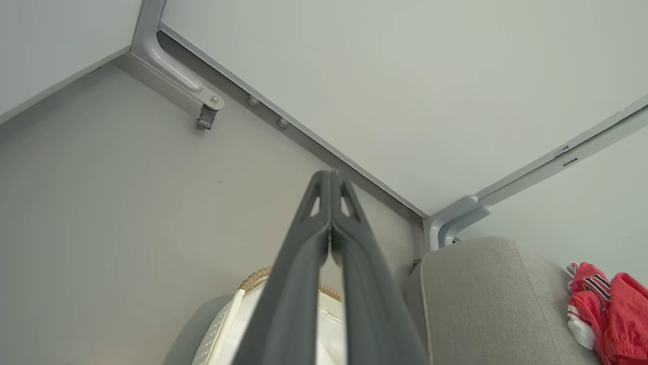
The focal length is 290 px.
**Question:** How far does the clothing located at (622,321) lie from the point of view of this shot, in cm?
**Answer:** about 43.0cm

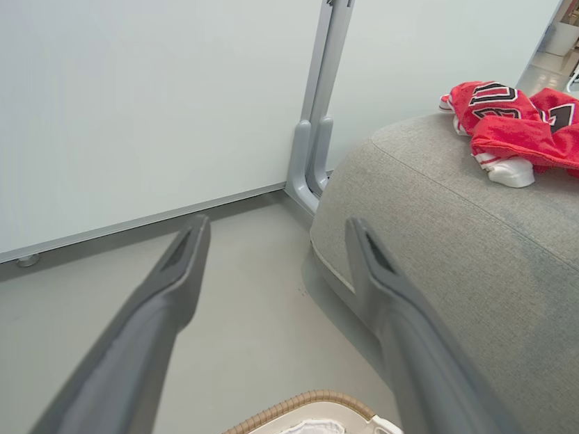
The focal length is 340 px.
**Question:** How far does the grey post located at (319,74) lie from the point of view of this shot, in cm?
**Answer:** about 75.6cm

